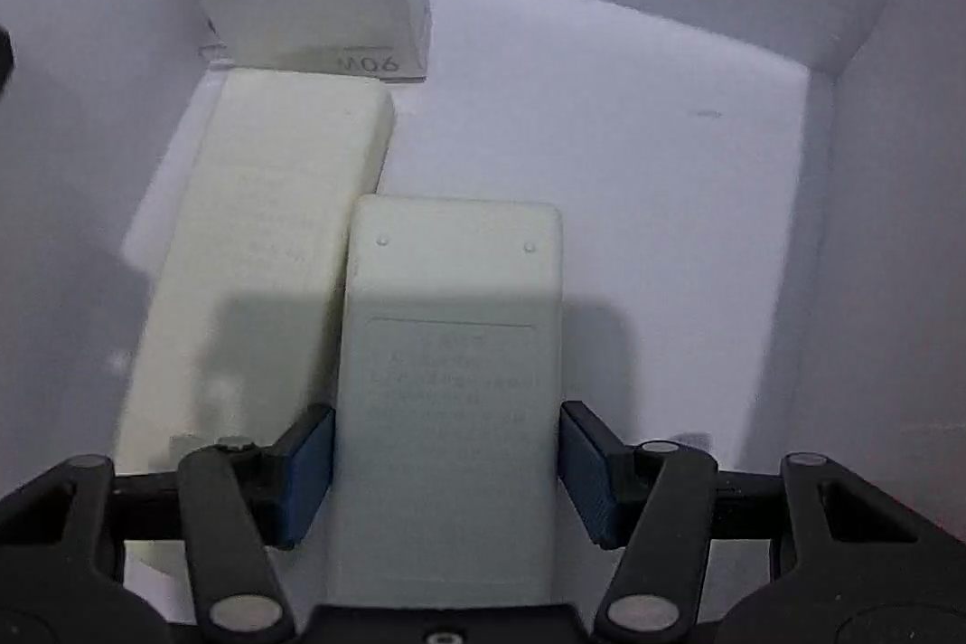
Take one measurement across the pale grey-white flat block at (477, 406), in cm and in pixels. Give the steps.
Physical size ≈ 4.4 cm
Edge pixels: (336, 399), (557, 411)
Apparent size = √((557 - 336)² + (411 - 399)²) = 221 px
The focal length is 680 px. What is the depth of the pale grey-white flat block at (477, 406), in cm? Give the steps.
Depth = focal length × physical size / apparent size = 680 × 4.4 / 221 = 13.5 cm
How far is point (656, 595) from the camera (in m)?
0.059
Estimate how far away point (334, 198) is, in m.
0.163
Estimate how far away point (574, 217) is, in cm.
18.3
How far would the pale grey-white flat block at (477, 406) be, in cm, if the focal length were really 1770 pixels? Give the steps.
Depth = focal length × physical size / apparent size = 1770 × 4.4 / 221 = 35.2 cm
